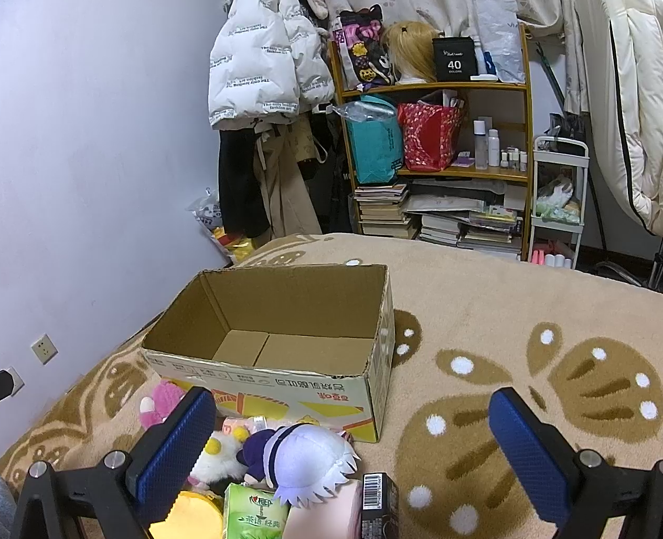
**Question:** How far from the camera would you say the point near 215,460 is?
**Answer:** About 24.3cm.

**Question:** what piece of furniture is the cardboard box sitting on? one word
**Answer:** bed

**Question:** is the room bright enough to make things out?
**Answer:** yes, the room is evenly lit and most things are easy to make out.

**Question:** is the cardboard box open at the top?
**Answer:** yes, it's open

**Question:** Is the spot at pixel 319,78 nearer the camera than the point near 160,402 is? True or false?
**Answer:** False.

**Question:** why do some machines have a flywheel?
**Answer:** a flywheel stores spinning energy and helps keep the machine's speed steady.

